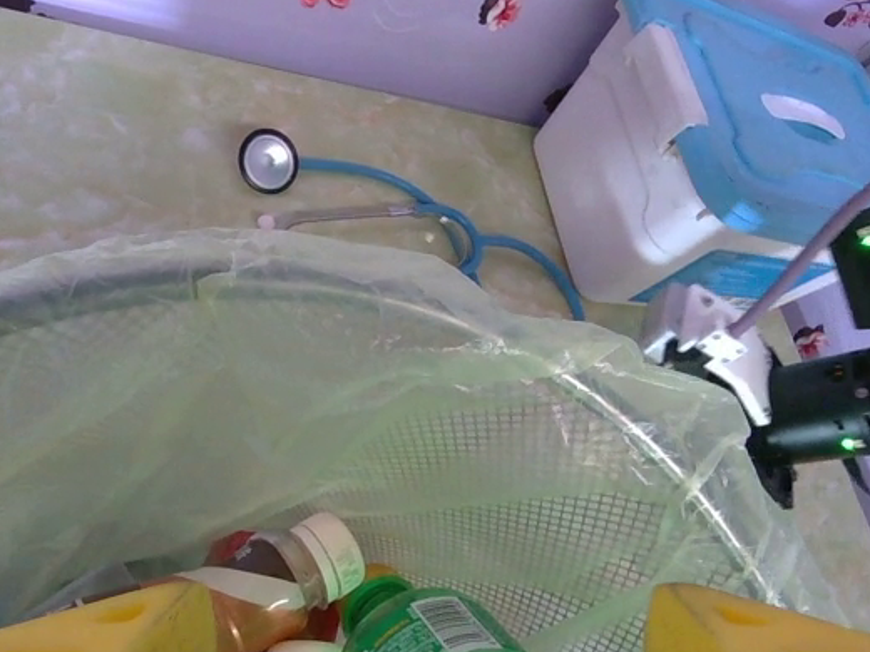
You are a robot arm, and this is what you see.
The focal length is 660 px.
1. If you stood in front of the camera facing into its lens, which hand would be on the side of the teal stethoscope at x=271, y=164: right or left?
Right.
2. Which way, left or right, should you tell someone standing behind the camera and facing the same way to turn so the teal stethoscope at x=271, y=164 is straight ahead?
Left.
